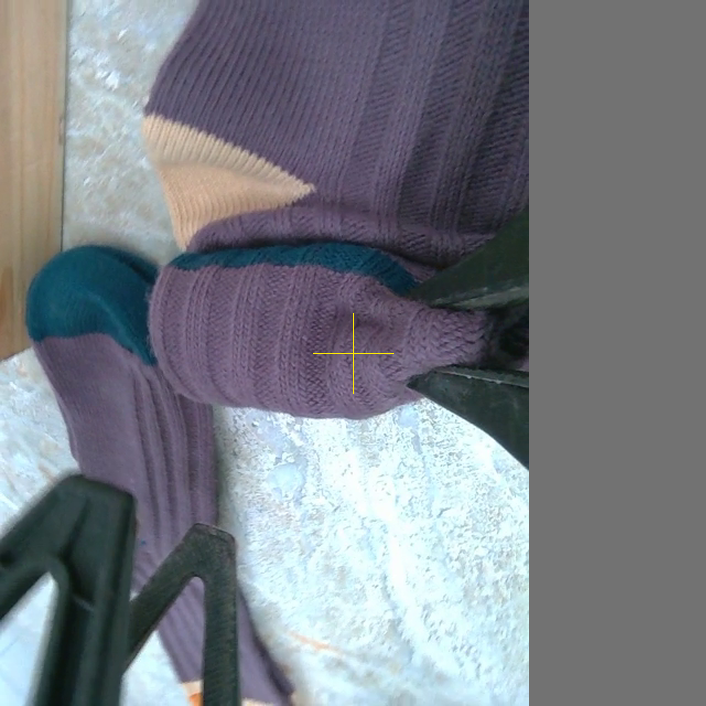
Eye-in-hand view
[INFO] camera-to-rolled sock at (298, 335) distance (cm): 9.3
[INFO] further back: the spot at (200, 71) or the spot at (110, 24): spot at (110, 24)
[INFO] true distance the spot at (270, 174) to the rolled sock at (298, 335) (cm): 4.0
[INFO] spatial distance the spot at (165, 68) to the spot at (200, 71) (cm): 0.7
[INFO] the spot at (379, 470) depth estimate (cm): 14.9
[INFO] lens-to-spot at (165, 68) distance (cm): 9.4
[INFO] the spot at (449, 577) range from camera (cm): 15.7
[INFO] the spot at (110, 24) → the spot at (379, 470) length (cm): 16.1
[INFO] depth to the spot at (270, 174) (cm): 10.2
